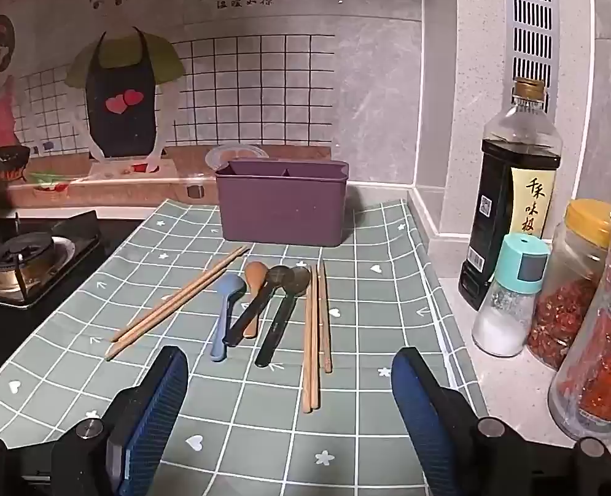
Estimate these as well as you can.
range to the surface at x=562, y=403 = 24.8 cm.
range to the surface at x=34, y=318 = 37.0 cm.
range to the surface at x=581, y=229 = 27.3 cm.
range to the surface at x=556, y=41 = 33.5 cm.
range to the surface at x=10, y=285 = 42.0 cm.
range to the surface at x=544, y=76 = 35.9 cm.
